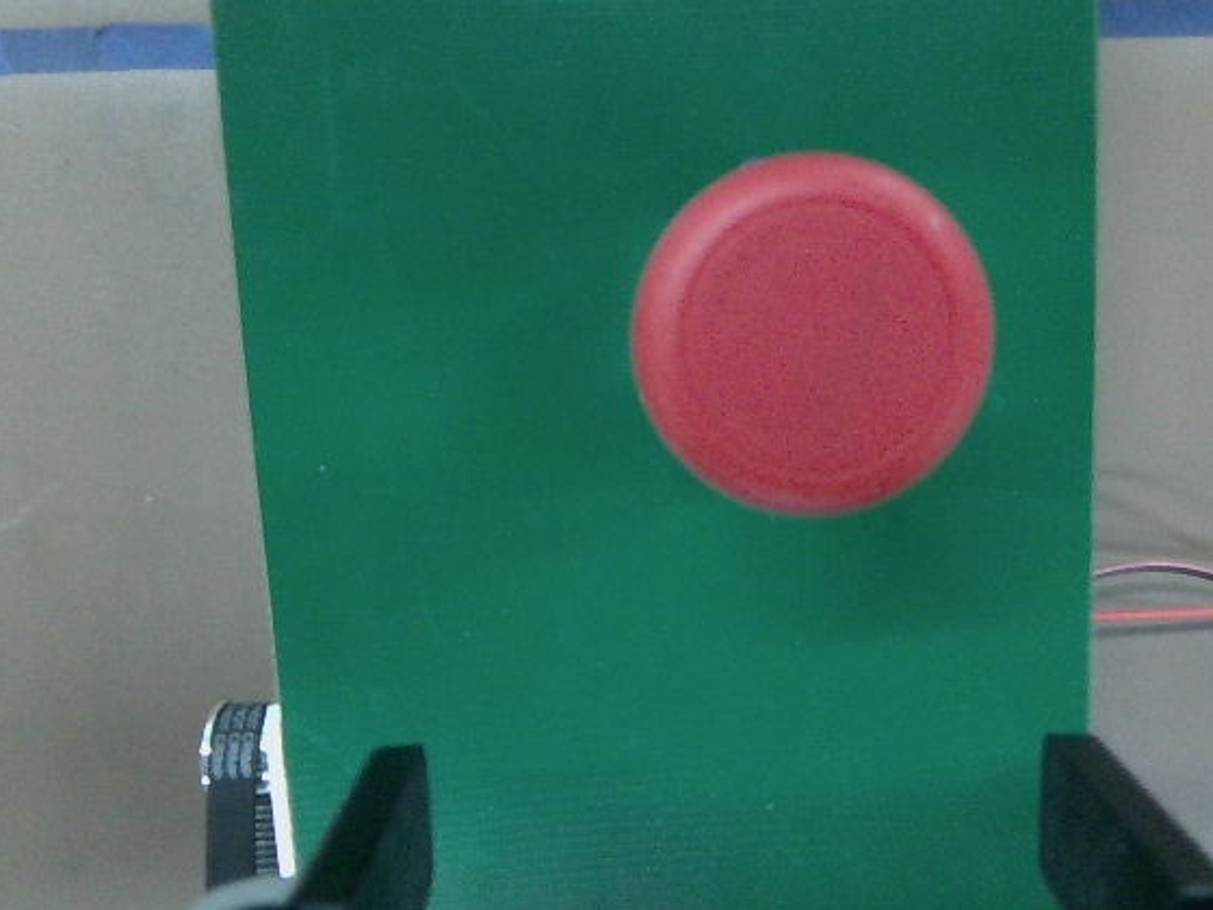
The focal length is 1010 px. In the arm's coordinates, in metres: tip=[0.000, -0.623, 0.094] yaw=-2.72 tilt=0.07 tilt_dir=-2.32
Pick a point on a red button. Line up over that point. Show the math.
Red button: at (815, 332)
Where the gripper would land: (709, 699)
Gap right in the picture ≈ 0.015 m
Gap up in the picture ≈ 0.067 m
Picture right, in the arm's axes = (cos(yaw), sin(yaw)) = (cos(-2.72), sin(-2.72)) = (-0.912, -0.409)
Picture up, in the arm's axes = (-sin(yaw), cos(yaw)) = (0.409, -0.912)
Move = gap right × picture right + gap up × picture up = 0.015 × (-0.912, -0.409) + 0.067 × (0.409, -0.912) = (0.014, -0.067) m
Goal = tip + move = (0.000, -0.623) + (0.014, -0.067) = (0.014, -0.690) m
Length of the move = √(0.014² + (-0.067)²) = 0.068 m
Lined up already (within 0.02 m)? 0.068 ≥ 0.02, so no
